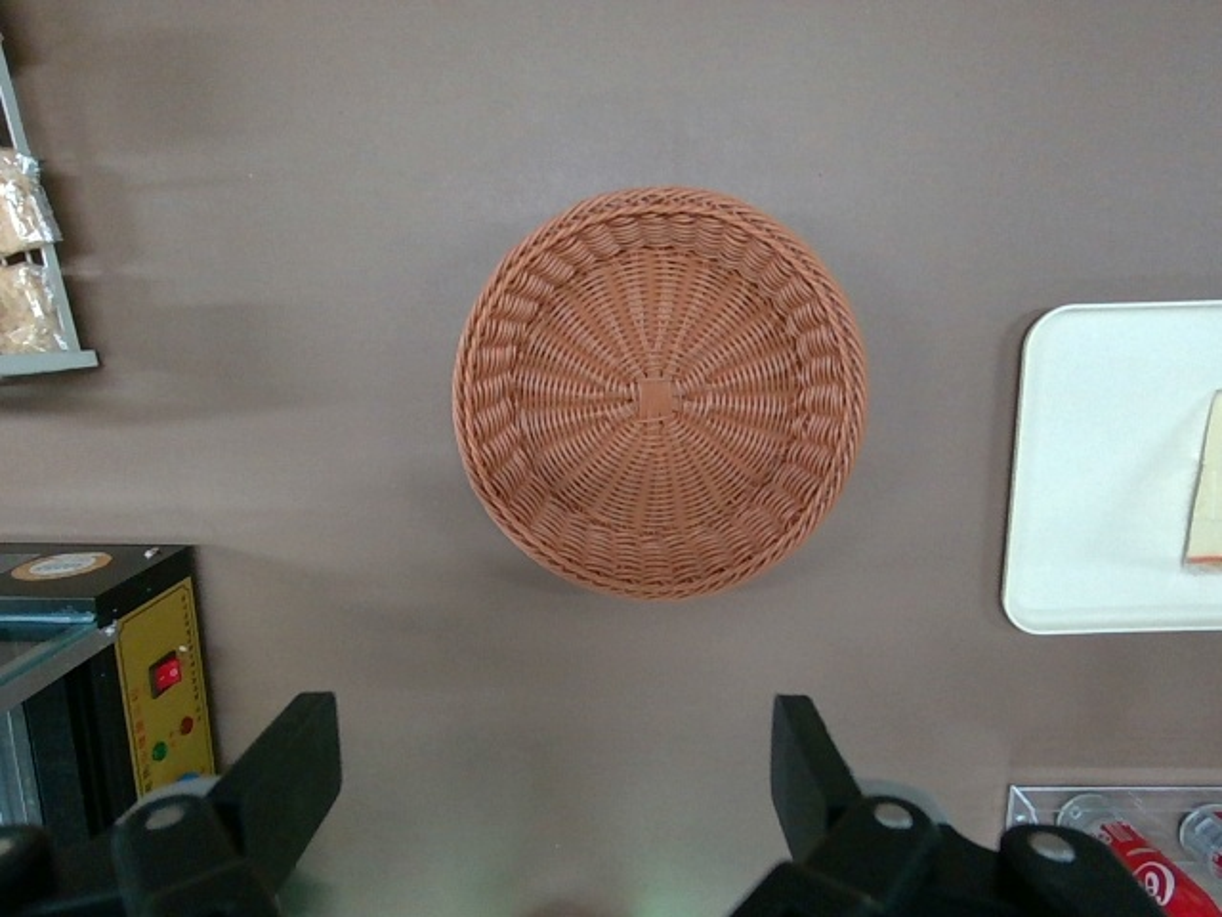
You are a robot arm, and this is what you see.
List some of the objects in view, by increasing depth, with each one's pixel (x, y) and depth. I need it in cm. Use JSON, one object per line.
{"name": "black toaster oven", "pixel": [104, 700], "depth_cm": 50.4}
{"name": "plastic wrapped bread", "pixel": [29, 314], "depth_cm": 54.4}
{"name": "gray rack", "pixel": [71, 358], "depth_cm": 55.8}
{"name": "round wicker basket", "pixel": [661, 392], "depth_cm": 56.6}
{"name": "white tray", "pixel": [1116, 400], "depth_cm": 57.2}
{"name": "red soda can", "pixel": [1095, 814], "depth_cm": 63.9}

